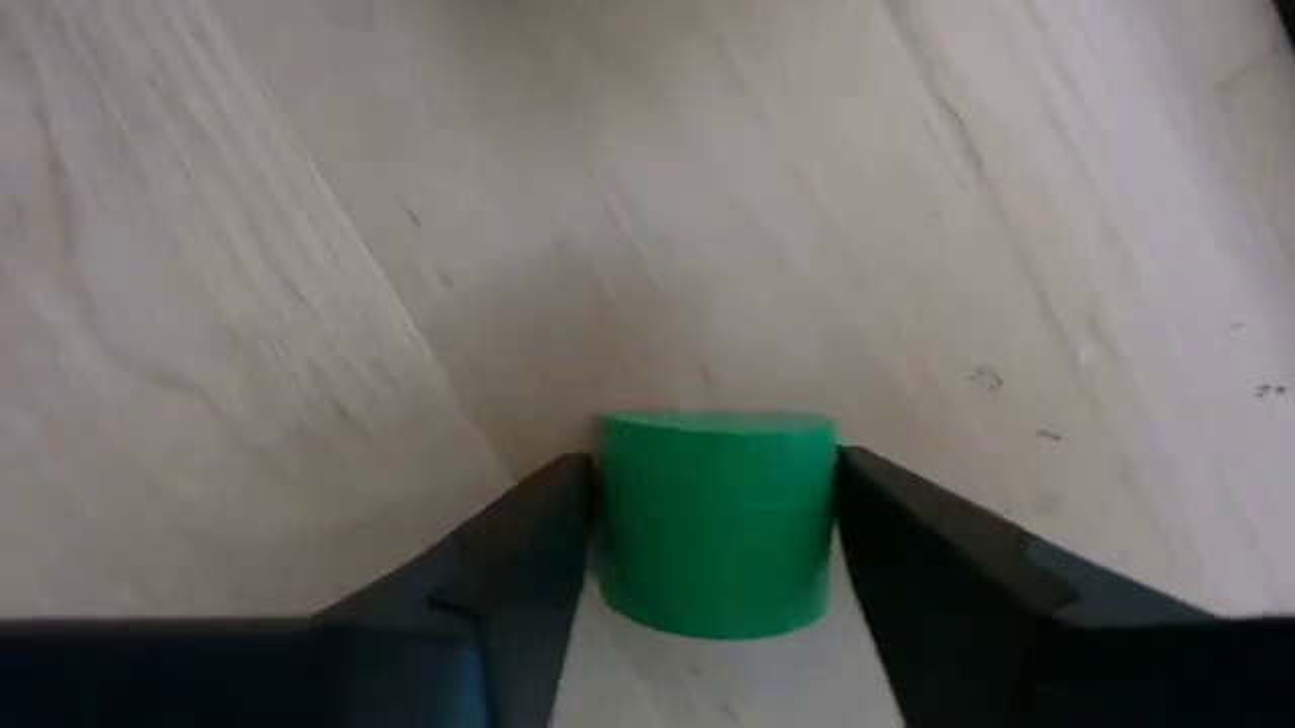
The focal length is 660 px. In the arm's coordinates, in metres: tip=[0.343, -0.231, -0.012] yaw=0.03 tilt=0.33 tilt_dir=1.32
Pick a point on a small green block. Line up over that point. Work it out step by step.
Small green block: at (713, 514)
Where the gripper would land: (712, 480)
Error right in the picture: about -0.003 m
Error up in the picture: about 0.000 m
Picture right, in the arm's axes = (cos(yaw), sin(yaw)) = (cos(0.03), sin(0.03)) = (1.000, 0.030)
Picture up, in the arm's axes = (-sin(yaw), cos(yaw)) = (-0.030, 1.000)
Move = error right * picture right + error up * picture up = -0.003 * (1.000, 0.030) + 0.000 * (-0.030, 1.000) = (-0.003, 0.000) m
New position = tip + move = (0.343, -0.231) + (-0.003, 0.000) = (0.340, -0.231) m
Length of the move = sqrt((-0.003)^2 + 0.000^2) = 0.003 m
Lined up to begin with (within 0.02 m)? 0.003 < 0.02, so yes
